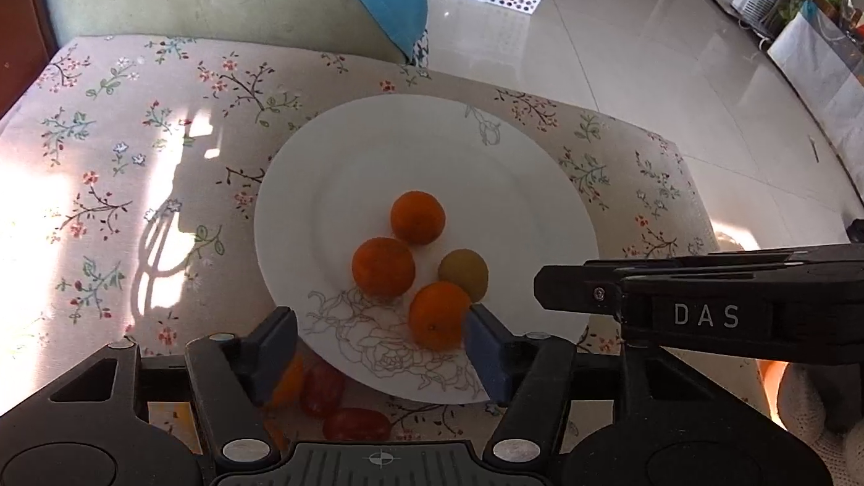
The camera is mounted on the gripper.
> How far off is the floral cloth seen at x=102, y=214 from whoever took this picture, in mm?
239mm
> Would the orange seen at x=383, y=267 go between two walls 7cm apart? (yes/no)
yes
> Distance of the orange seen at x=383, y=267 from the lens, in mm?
223mm
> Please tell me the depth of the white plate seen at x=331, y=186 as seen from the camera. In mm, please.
271mm
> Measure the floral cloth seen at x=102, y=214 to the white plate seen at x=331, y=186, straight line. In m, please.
0.142m
